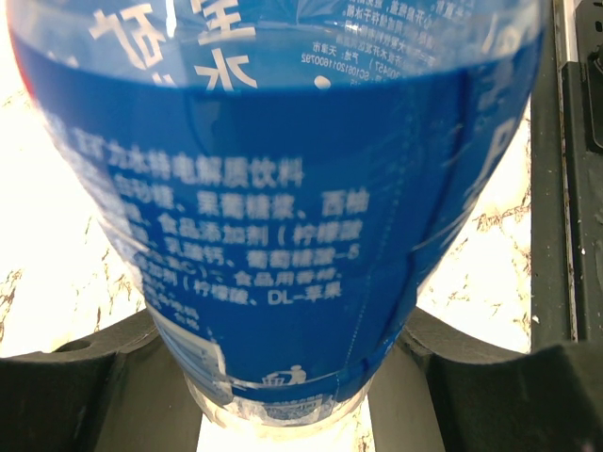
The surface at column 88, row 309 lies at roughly 10.5 inches from the camera.
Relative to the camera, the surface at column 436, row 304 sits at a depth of 10.4 inches.
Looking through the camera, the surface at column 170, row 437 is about 3.7 inches away.
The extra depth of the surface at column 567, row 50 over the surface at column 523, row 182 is 2.5 inches.
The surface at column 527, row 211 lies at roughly 11.6 inches from the camera.
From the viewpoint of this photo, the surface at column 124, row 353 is 2.7 inches away.
